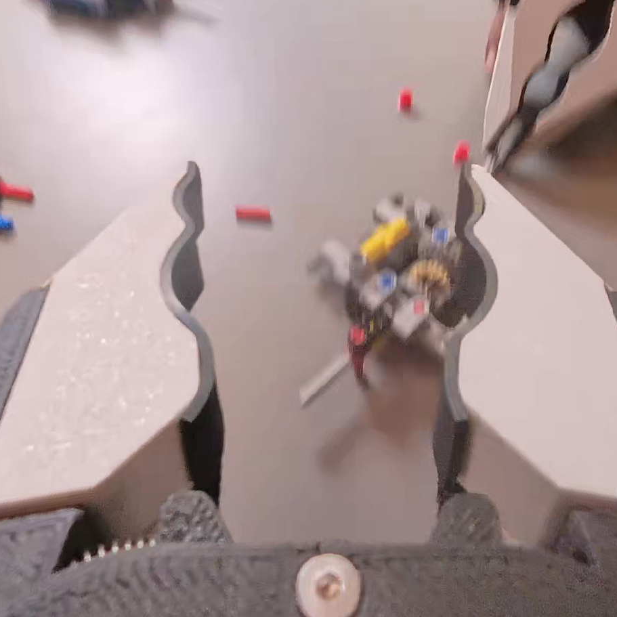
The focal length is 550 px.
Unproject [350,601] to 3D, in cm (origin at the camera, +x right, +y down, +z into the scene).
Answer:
(0.4, 2.6, 5.6)

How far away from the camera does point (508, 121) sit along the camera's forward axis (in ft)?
0.798

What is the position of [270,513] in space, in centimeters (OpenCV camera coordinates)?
(-1.2, 6.6, 19.9)

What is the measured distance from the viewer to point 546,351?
0.081 m

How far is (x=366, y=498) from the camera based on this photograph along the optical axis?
0.201 metres

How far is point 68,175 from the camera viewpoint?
25.2 cm

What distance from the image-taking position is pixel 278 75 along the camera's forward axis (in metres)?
0.286

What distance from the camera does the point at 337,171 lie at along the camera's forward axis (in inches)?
10.26

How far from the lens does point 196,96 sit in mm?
276

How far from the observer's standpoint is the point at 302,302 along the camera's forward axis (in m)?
0.231
